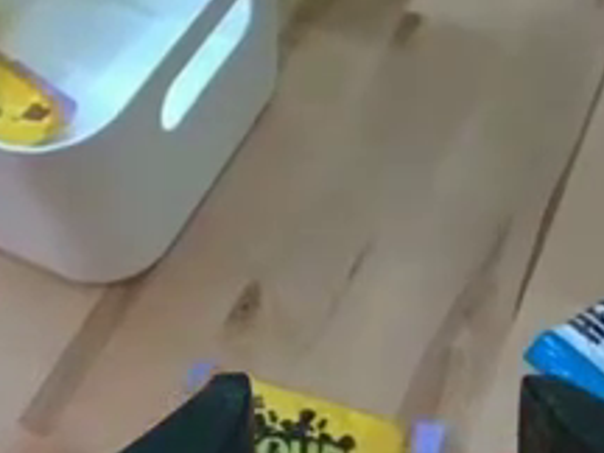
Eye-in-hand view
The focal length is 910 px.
Prompt: Tell me the distance from the camera to the surface at (x=4, y=227).
(A) 43 millimeters
(B) 300 millimeters
(C) 157 millimeters
(D) 82 millimeters
Response: B

Prompt: How far from the camera would you say the surface at (x=415, y=451) is?
(A) 493 millimeters
(B) 266 millimeters
Response: B

Prompt: What depth would a depth sensor at the camera report for the surface at (x=342, y=409)?
(A) 148 millimeters
(B) 269 millimeters
Response: B

Prompt: How far from the surface at (x=507, y=233) is the surface at (x=510, y=269)?
(A) 31 millimeters
(B) 15 millimeters
Response: B

Prompt: The surface at (x=102, y=336) and the surface at (x=487, y=250): distance?
(A) 70 millimeters
(B) 133 millimeters
(C) 254 millimeters
(D) 484 millimeters
Response: B

Prompt: Tell me how far into the scene the surface at (x=487, y=250) sits, measured from the camera.
(A) 144 millimeters
(B) 67 millimeters
(C) 310 millimeters
Response: C

